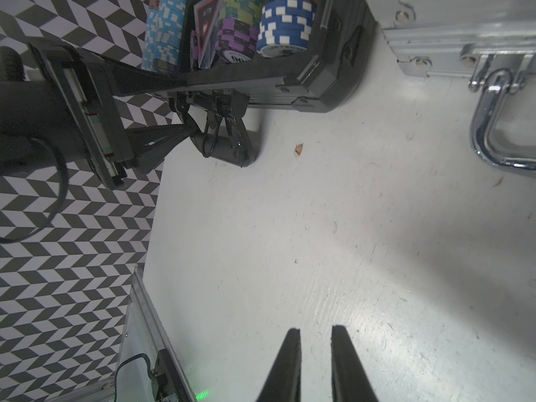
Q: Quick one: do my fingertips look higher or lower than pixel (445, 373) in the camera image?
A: Higher.
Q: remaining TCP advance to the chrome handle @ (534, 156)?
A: 3.9 centimetres.
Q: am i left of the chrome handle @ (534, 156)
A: Yes.
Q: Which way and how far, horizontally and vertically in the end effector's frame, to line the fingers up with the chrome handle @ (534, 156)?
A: Right 10.4 centimetres, up 6.1 centimetres.
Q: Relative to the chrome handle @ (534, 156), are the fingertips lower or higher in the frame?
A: Lower.
